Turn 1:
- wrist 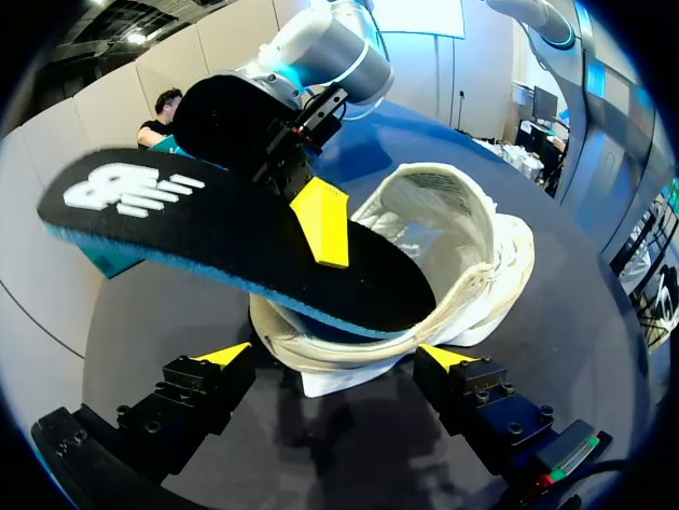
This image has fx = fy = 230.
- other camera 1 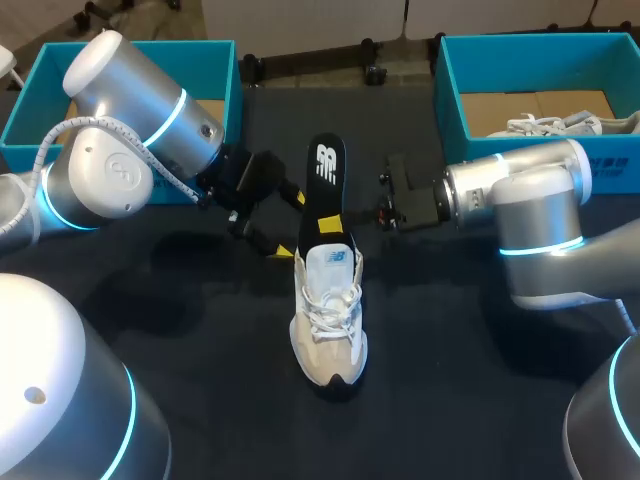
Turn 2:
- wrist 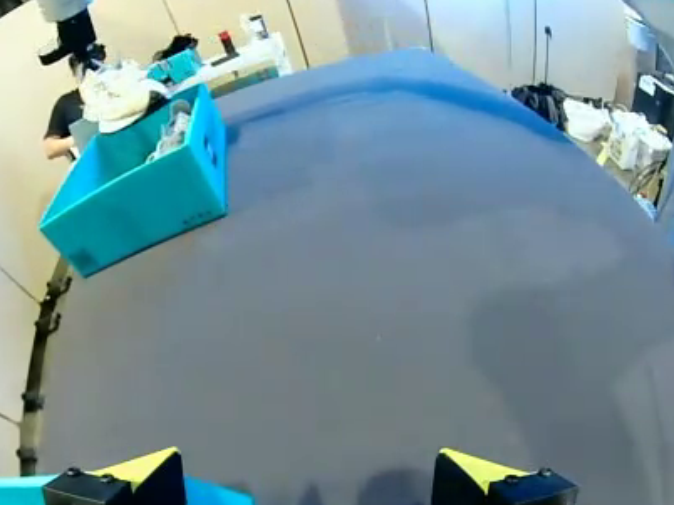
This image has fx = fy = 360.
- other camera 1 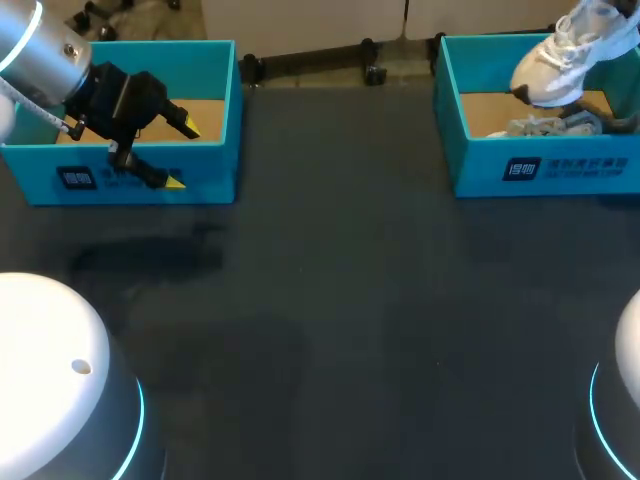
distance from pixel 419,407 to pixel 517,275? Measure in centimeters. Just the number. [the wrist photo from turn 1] 14.2
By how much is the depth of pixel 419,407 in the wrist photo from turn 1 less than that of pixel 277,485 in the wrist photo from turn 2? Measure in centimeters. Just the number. 11.0
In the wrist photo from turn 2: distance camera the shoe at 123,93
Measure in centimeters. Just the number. 48.6
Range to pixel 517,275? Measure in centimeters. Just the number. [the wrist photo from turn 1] 15.6
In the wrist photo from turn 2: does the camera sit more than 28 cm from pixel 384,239 yep
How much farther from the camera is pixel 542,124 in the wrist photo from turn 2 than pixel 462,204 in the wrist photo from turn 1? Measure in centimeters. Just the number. 48.5
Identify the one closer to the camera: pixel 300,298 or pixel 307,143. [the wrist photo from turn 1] pixel 300,298
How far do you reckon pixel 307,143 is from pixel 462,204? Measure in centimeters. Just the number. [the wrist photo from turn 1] 10.2
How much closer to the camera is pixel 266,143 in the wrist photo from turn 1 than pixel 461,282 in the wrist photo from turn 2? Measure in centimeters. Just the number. 24.4
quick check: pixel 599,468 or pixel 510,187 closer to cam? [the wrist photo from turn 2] pixel 599,468
